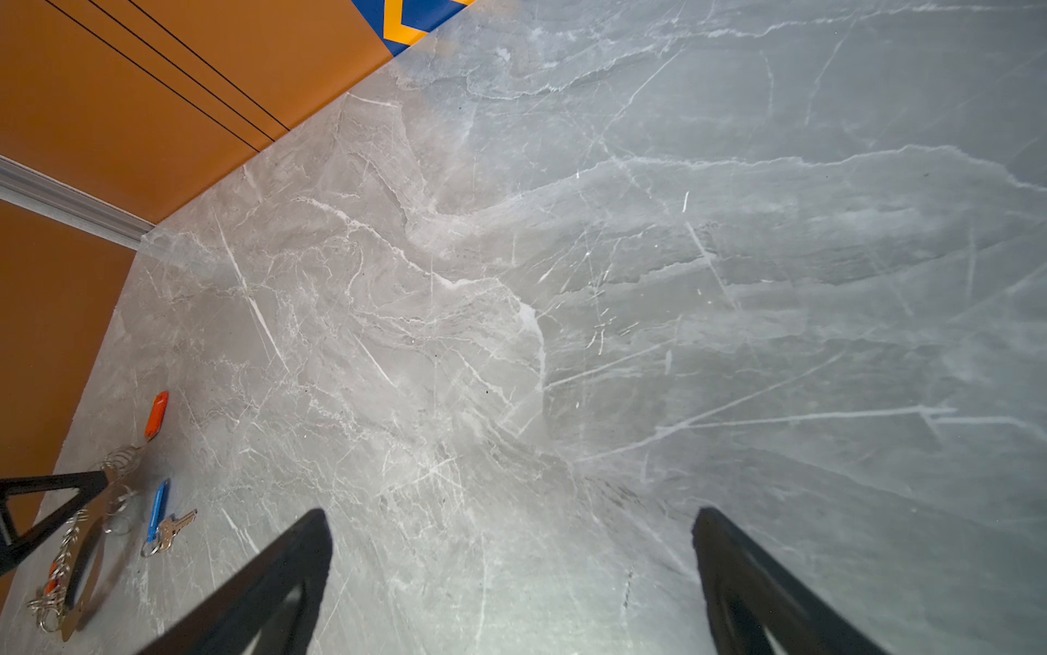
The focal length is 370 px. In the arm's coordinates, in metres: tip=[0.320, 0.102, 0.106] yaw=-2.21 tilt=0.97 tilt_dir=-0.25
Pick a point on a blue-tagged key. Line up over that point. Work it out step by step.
Blue-tagged key: pixel (161, 492)
Going straight down, the gripper lands at: (603, 505)
Offset right in the picture ~ -0.426 m
Offset up in the picture ~ 0.001 m
Picture right, in the arm's axes = (cos(yaw), sin(yaw)) = (cos(-2.21), sin(-2.21)) = (-0.597, -0.803)
Picture up, in the arm's axes = (-sin(yaw), cos(yaw)) = (0.803, -0.597)
Move = offset right * picture right + offset up * picture up = -0.426 * (-0.597, -0.803) + 0.001 * (0.803, -0.597) = (0.255, 0.341) m
New position = tip + move = (0.320, 0.102) + (0.255, 0.341) = (0.575, 0.443) m
Distance to move = sqrt(0.255**2 + 0.341**2) = 0.426 m
Lined up to begin with (within 0.02 m)? 0.426 >= 0.02, so no
